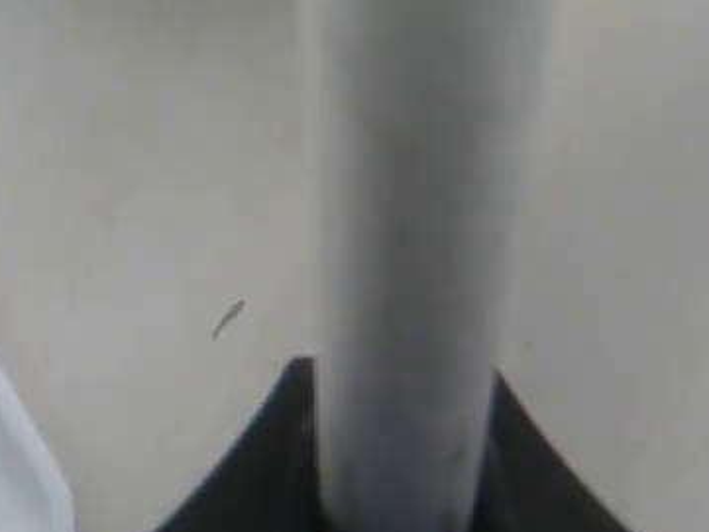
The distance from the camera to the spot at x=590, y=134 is 0.278 meters.
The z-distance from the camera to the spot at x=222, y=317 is 0.289 meters.
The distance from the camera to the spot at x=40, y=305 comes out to 0.287 meters.
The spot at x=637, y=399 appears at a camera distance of 0.298 meters.
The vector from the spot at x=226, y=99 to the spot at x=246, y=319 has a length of 0.065 meters.
